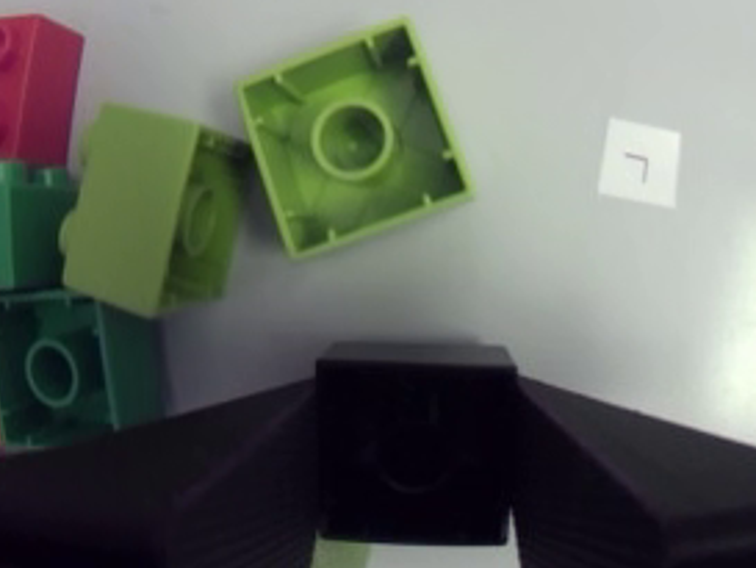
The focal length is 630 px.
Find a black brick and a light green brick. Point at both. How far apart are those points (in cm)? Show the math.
Black brick: pixel (416, 439), depth ≈ 9.8 cm
Light green brick: pixel (353, 134), depth ≈ 10.4 cm
Difference across the image ≈ 5.1 cm
Depth difference = 10.4 − 9.8 = 0.6 cm
Straight-line distance = √(difference across the image² + depth difference²) = √(5.1² + 0.6²) = 5.1 cm
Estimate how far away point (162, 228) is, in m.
0.091
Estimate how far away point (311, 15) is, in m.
0.122
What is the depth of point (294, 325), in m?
0.121
